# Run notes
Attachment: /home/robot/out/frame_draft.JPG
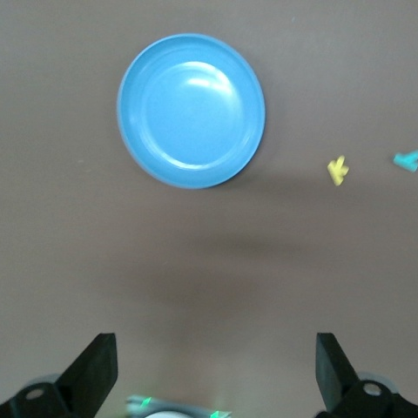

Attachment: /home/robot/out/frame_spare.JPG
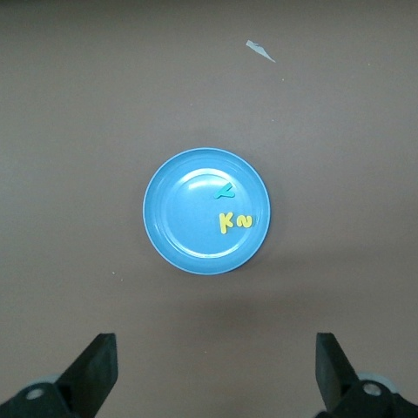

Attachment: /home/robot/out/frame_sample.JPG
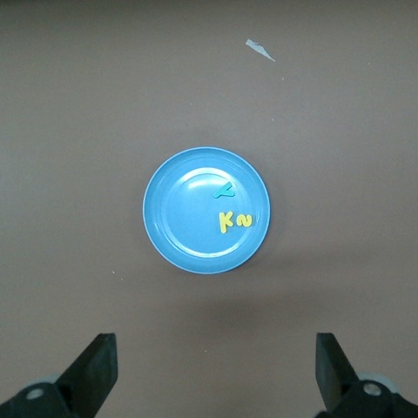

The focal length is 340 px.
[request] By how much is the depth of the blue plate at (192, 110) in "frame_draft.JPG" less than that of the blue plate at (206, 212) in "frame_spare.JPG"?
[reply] 3.0 inches.
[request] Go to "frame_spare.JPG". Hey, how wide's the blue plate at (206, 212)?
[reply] 7.8 inches.
